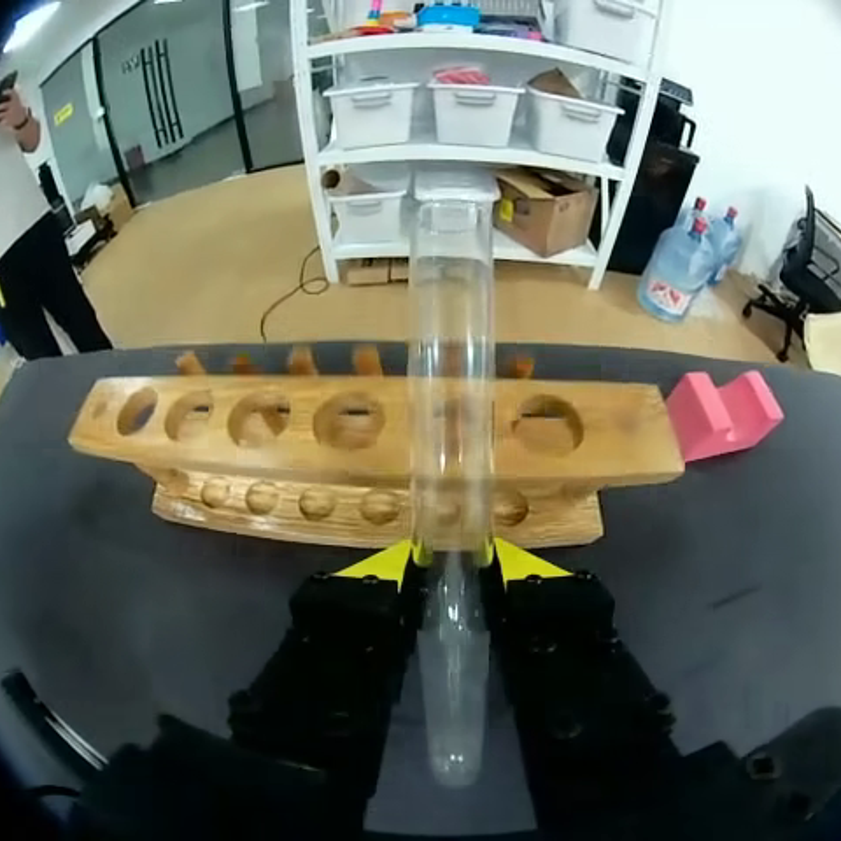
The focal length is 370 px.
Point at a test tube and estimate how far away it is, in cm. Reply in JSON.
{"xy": [451, 240], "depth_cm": 9.6}
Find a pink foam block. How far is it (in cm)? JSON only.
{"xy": [717, 419], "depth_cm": 17.4}
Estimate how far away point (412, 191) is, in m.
1.25
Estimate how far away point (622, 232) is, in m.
1.43
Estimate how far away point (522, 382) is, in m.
0.12
